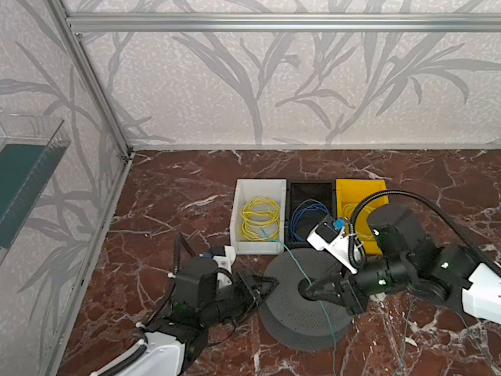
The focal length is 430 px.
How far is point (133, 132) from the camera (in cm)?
123.3
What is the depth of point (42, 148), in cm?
72.3
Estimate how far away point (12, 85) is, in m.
0.828
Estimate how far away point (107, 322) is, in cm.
91.3
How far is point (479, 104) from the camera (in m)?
1.178
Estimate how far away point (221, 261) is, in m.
0.822
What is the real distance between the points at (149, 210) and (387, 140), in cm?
68.8
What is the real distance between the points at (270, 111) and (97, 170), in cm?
48.7
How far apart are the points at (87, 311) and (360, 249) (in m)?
0.641
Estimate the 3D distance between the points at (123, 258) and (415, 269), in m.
0.721
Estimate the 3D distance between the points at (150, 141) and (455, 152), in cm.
88.5
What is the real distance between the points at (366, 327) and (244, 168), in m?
0.542
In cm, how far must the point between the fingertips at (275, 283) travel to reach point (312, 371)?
18.7
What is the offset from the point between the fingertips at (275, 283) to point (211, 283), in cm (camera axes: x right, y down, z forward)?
-8.8, -3.7, -16.7
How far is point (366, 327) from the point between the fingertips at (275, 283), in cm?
22.0
